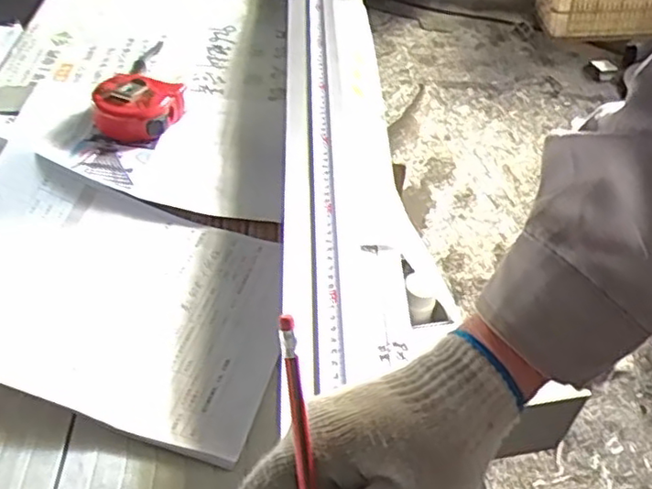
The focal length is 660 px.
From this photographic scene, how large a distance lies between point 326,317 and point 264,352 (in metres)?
0.07

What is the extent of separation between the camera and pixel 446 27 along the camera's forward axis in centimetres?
240.5

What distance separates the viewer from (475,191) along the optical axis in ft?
5.48

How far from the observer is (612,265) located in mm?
310

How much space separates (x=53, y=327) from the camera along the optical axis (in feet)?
1.85

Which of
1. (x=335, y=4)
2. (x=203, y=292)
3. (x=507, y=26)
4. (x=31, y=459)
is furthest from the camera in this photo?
(x=507, y=26)

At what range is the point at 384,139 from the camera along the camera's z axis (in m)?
0.77

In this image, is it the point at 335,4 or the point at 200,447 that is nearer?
the point at 200,447

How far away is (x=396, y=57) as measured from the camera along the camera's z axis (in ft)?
7.31

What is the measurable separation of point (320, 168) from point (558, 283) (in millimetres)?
319

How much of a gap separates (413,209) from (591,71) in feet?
3.25

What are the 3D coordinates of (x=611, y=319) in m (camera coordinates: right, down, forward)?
(0.138, 0.036, 0.318)

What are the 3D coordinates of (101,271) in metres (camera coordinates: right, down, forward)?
(-0.202, 0.024, 0.591)

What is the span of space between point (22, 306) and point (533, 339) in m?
0.44

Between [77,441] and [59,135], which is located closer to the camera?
[77,441]

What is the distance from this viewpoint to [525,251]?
336 mm

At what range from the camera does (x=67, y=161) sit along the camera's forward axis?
68.3 cm

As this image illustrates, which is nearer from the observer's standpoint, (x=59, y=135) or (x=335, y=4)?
(x=59, y=135)

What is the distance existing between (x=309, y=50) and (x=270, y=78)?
90 mm

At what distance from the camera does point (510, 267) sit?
33.8 centimetres

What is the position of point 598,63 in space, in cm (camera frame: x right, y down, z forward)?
(91.5, -60.7, 220.4)

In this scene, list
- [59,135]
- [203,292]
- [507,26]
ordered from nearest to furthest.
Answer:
[203,292] → [59,135] → [507,26]

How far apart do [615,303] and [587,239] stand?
0.03 metres
